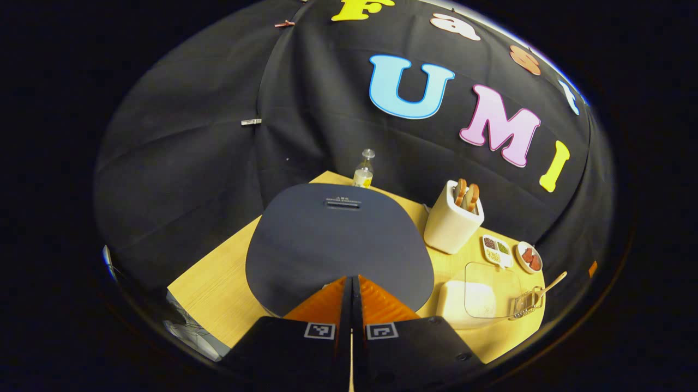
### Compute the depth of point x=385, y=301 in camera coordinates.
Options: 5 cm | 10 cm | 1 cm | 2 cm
10 cm

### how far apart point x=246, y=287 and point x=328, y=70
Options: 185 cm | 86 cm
86 cm

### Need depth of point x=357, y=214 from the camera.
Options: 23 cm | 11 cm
23 cm

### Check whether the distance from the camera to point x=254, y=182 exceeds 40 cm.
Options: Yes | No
Yes

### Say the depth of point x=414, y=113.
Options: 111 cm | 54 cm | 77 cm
54 cm

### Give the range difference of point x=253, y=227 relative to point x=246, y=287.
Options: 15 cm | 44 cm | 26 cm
15 cm

